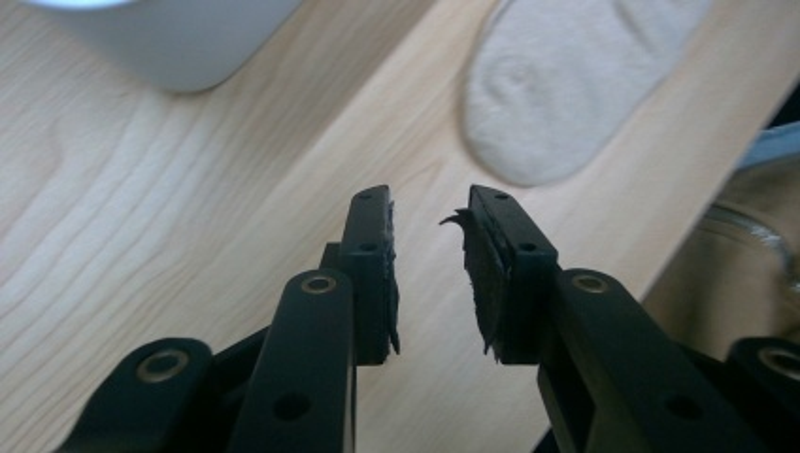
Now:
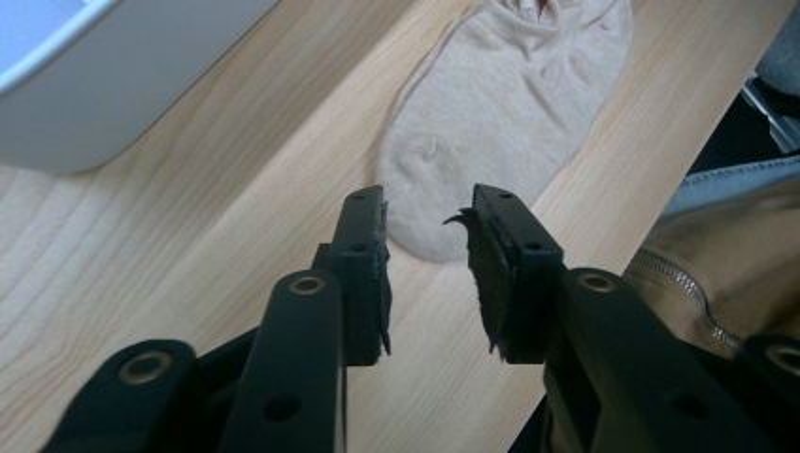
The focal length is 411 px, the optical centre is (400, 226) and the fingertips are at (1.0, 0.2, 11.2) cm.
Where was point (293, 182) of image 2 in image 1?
[384, 106]
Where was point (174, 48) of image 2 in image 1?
out of view
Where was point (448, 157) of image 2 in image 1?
[536, 81]
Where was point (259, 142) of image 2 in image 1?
[353, 67]
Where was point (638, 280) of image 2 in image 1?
[710, 235]
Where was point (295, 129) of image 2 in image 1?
[387, 55]
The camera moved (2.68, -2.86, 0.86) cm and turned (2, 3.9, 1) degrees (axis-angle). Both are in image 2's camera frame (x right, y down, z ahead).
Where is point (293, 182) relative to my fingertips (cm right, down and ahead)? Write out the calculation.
Same point in image 1: (384, 106)
Lens distortion: small
Without the rotation = (384, 106) rotated by (-2, -3.9, -1) degrees = (354, 121)
Shift in x = 354 - 293 = 61 px
Pixels from centre = 354 - 400 = -46 px
Depth = (focal length * move right - pixels from centre * move ahead) / shift = (411 * 2.68 - (-46) * 0.86) / 61 = (1101.48 - (-39.56)) / 61 = 1141.04 / 61 = 18.7 cm
Right of the camera = (x - centre x) * depth / focal length = (293 - 400) * 18.7 / 411 = -4.9 cm
Down from the camera = (y - centre y) * depth / focal length = (182 - 226) * 18.7 / 411 = -2.0 cm
Offset = (right, down, depth) - fingertips = (-4.9, -2.0, 18.7) - (1.0, 0.2, 11.2) = (-5.9, -2.2, 7.5) cm
Between the fingers? no
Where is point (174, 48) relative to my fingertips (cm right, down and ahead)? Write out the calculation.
Same point in image 1: out of view, so can't triangulate
Depth by eye ~ 13.9 cm
Right of the camera = (x - centre x) * depth / focal length = (174 - 400) * 13.9 / 411 = -7.6 cm
Down from the camera = (y - centre y) * depth / focal length = (48 - 226) * 13.9 / 411 = -6.0 cm
Offset = (right, down, depth) - fingertips = (-7.6, -6.0, 13.9) - (1.0, 0.2, 11.2) = (-8.6, -6.2, 2.7) cm
Between the fingers? no
